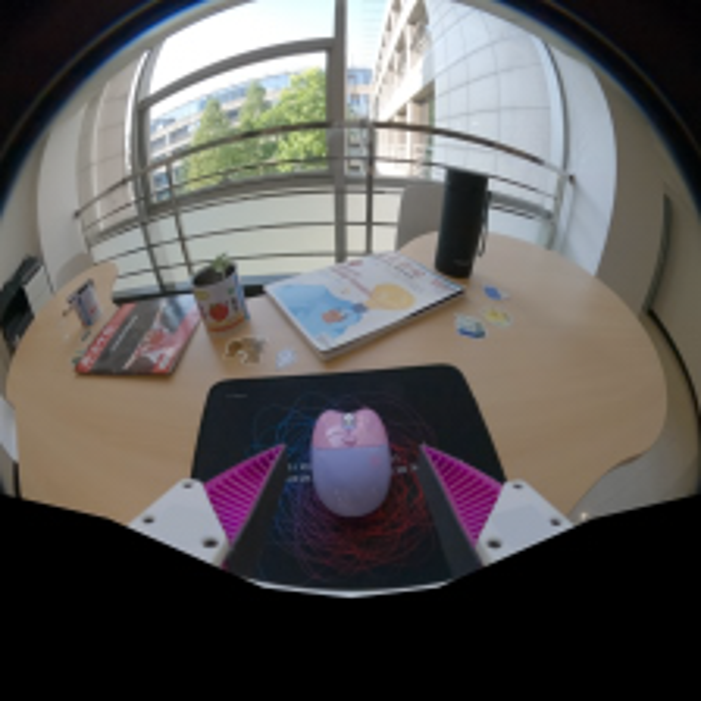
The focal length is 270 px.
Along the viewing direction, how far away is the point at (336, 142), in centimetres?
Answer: 120.8 centimetres
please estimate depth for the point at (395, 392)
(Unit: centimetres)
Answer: 29.4 centimetres
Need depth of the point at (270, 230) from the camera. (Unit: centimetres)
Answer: 159.7 centimetres
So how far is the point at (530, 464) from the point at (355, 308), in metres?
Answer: 0.310 metres
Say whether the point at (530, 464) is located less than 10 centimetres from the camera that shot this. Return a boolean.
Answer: false
